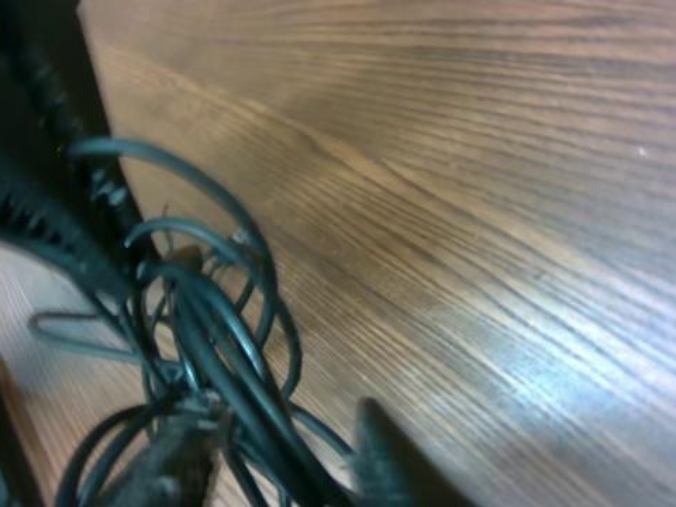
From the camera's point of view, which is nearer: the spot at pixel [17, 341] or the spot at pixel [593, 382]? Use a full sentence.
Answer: For the spot at pixel [17, 341] versus the spot at pixel [593, 382], closer to the camera is the spot at pixel [593, 382].
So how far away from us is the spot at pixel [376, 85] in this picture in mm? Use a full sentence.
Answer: Looking through the camera, the spot at pixel [376, 85] is about 318 millimeters away.
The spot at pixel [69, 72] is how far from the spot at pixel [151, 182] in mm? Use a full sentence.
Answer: A string stretched from the spot at pixel [151, 182] to the spot at pixel [69, 72] would measure 316 millimeters.
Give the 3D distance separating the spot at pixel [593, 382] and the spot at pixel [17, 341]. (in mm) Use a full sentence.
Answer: The distance of the spot at pixel [593, 382] from the spot at pixel [17, 341] is about 495 millimeters.
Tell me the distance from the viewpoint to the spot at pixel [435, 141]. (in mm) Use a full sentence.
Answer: The spot at pixel [435, 141] sits 284 millimeters from the camera.
